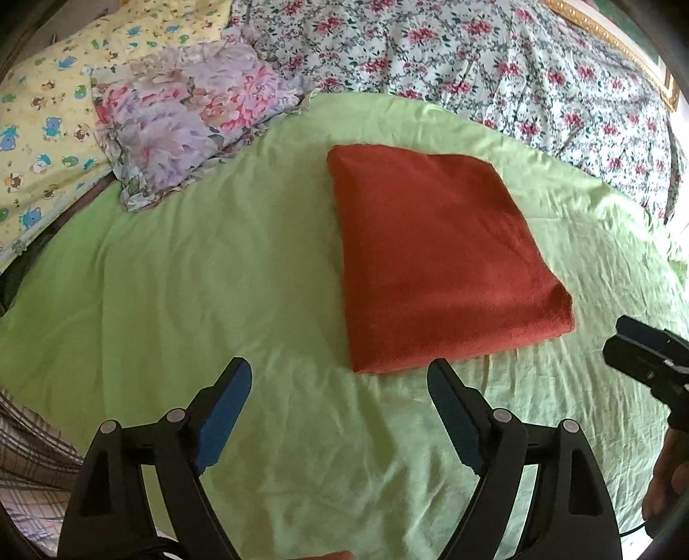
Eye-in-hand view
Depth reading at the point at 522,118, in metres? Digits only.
0.364

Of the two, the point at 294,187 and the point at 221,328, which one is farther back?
point at 294,187

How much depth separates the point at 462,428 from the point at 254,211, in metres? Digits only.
0.236

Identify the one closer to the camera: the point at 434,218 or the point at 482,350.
point at 482,350

